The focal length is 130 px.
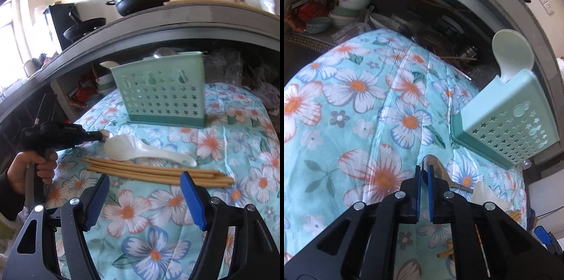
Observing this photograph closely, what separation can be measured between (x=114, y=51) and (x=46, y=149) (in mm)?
446

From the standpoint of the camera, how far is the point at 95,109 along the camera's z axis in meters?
0.433

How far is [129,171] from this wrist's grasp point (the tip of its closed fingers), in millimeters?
76

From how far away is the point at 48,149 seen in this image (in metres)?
0.203

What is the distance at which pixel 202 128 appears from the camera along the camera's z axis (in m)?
0.227

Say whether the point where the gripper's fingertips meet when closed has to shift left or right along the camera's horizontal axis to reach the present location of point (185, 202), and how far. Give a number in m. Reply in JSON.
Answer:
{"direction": "right", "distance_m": 0.051}

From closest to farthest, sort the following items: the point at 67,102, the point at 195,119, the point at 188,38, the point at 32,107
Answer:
the point at 195,119 → the point at 188,38 → the point at 67,102 → the point at 32,107

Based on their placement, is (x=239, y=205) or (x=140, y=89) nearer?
(x=239, y=205)

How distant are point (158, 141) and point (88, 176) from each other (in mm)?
142

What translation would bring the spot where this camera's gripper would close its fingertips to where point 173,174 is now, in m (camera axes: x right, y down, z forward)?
(0.042, 0.008, 0.046)

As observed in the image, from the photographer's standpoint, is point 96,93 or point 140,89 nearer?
point 140,89

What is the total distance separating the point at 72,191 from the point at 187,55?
29.4cm

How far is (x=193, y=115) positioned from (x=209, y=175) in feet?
0.401

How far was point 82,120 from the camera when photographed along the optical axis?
394mm

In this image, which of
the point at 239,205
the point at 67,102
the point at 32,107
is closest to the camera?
the point at 239,205

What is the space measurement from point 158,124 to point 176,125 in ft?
0.129

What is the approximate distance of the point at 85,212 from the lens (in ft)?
0.224

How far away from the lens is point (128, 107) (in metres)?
0.302

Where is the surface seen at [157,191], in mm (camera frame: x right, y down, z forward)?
(23, 69, 166)

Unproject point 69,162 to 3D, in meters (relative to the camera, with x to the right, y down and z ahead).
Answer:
(-0.154, 0.048, 0.257)

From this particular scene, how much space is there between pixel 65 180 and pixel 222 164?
280 millimetres

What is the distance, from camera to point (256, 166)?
0.149 m

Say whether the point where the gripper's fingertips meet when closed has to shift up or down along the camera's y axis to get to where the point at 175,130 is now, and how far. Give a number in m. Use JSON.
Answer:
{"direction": "up", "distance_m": 0.056}

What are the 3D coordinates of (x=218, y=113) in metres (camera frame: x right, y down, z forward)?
(0.169, -0.057, 0.247)

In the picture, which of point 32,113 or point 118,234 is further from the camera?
point 32,113

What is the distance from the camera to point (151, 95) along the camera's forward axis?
0.250 m

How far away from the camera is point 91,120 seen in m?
0.379
